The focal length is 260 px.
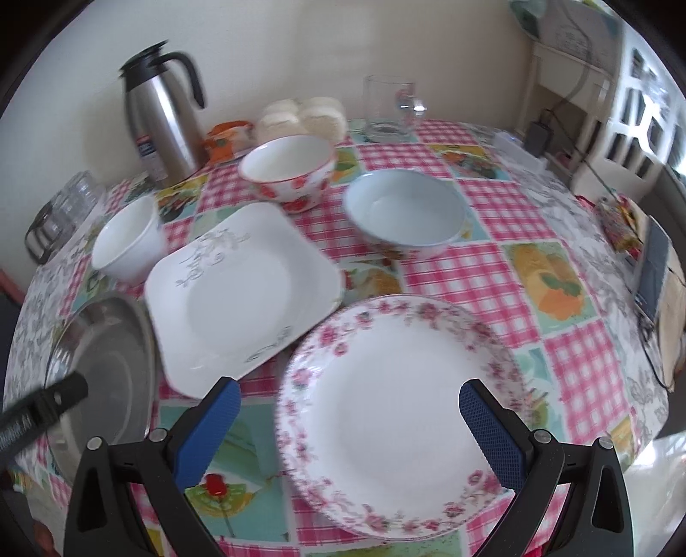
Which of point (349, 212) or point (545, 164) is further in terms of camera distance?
point (545, 164)

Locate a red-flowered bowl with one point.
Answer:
(288, 171)

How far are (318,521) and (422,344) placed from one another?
0.530 ft

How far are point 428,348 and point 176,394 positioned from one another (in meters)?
0.224

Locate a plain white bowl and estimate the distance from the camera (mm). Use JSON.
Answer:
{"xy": [126, 240], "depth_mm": 268}

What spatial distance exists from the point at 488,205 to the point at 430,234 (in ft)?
0.463

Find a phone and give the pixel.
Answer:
(654,268)

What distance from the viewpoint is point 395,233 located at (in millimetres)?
241

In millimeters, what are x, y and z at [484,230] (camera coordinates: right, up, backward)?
(163, 85, -277)

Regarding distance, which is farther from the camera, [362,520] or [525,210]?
[525,210]

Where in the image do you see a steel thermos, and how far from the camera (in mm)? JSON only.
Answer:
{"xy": [161, 120], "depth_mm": 269}

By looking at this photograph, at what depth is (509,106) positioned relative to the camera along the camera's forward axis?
0.443 metres

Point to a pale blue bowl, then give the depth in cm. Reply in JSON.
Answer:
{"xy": [405, 212], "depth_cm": 25.3}

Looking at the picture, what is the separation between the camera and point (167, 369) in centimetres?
17.2

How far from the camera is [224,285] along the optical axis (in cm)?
24.1

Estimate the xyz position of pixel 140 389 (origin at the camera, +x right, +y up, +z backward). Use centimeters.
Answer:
(-20.3, -8.6, -18.9)

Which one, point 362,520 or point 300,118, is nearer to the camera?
point 362,520

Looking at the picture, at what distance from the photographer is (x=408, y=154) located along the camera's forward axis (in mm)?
365

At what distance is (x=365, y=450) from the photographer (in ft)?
0.546

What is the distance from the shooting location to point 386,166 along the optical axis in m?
0.342

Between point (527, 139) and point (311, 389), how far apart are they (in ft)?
1.764

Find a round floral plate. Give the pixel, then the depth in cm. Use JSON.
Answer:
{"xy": [398, 411], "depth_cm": 18.0}

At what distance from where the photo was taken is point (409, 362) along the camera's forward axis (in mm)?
199
